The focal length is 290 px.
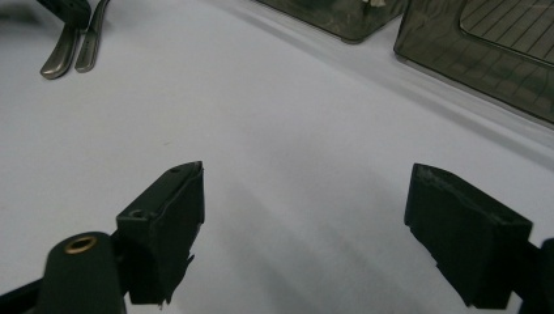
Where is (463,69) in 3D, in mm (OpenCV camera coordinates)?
(115, -54, 174)

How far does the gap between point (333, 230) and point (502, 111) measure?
130 millimetres

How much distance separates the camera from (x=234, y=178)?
0.151 m

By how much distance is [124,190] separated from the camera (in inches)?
5.94

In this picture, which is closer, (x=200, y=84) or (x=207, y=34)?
(x=200, y=84)

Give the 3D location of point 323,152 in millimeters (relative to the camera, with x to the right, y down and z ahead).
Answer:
(26, -3, 158)

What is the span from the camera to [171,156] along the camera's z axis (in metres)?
0.163

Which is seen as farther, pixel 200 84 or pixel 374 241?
pixel 200 84

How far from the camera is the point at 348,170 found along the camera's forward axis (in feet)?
0.490

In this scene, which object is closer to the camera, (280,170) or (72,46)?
(280,170)

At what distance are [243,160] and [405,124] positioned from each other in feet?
0.317

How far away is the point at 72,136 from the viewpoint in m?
0.179

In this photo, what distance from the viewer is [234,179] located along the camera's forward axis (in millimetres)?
151

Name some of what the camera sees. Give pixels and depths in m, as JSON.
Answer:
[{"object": "utensils", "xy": [63, 52], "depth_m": 0.231}]

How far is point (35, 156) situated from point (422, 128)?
23.1 cm

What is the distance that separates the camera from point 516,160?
0.147 metres

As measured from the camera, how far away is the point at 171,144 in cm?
16.9

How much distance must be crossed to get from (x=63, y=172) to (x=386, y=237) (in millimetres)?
177
